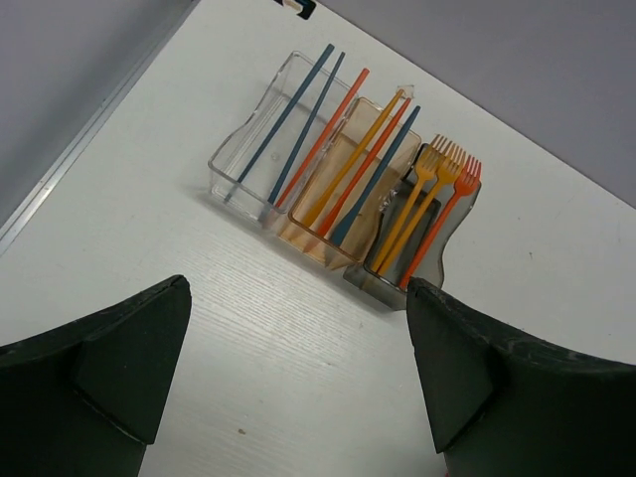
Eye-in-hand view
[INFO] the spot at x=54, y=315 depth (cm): 32.7
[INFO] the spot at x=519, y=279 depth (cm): 48.4
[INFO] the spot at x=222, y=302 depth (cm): 37.1
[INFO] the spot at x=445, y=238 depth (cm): 44.7
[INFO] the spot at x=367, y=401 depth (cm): 38.8
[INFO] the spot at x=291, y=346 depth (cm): 38.0
